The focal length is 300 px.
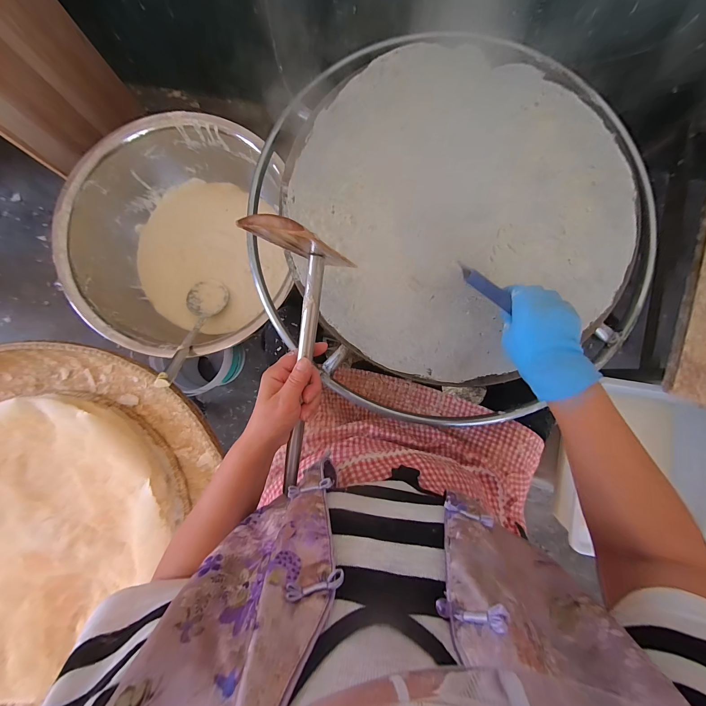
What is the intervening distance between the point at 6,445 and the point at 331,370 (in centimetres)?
66.6

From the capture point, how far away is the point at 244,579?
0.239 m

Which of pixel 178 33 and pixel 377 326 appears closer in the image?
pixel 377 326

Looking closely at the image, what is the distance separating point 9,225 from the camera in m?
1.088

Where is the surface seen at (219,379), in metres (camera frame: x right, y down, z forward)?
(-0.398, 0.079, 0.890)

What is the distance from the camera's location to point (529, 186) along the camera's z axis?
0.508m

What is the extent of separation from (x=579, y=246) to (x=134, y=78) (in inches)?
60.74

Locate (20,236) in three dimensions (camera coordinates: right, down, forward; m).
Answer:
(-1.216, -0.428, 1.090)

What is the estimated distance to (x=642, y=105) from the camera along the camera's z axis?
87.1 cm

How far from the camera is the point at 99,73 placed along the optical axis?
80.6 centimetres

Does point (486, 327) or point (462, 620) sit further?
point (486, 327)

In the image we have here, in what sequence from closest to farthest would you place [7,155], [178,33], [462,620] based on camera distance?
[462,620] < [178,33] < [7,155]

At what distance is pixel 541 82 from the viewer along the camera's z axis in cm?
51.0

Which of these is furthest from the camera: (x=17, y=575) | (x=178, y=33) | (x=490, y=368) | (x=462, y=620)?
(x=178, y=33)

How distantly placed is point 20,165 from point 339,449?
5.039 ft

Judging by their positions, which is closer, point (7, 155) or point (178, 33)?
point (178, 33)

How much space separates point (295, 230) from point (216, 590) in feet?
0.909

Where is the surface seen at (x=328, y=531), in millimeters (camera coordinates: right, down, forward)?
(-21, 150, 251)

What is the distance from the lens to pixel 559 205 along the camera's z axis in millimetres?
502

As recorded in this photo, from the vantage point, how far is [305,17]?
0.777 meters

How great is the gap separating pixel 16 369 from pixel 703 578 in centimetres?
113.0

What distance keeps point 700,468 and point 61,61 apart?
1714 millimetres

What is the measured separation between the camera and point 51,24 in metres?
0.681
